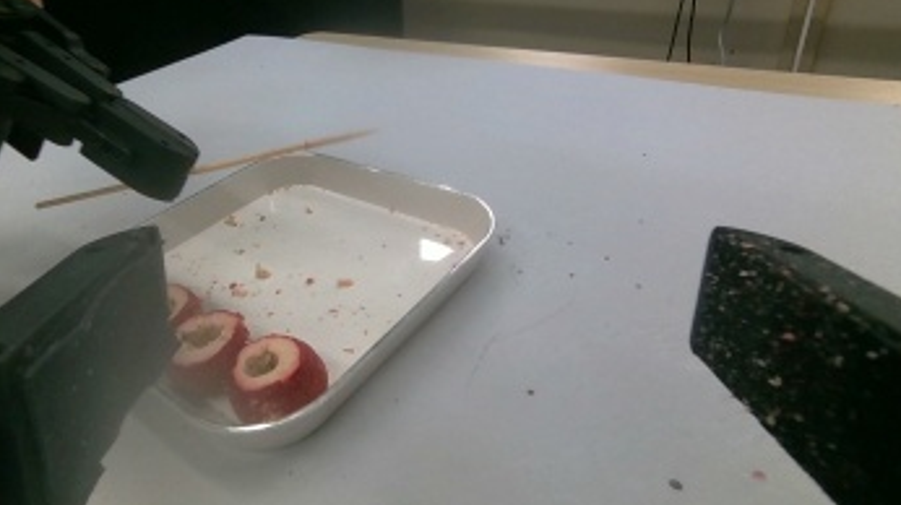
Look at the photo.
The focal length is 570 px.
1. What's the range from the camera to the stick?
0.349 m or so.
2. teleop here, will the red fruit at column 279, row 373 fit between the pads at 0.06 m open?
yes
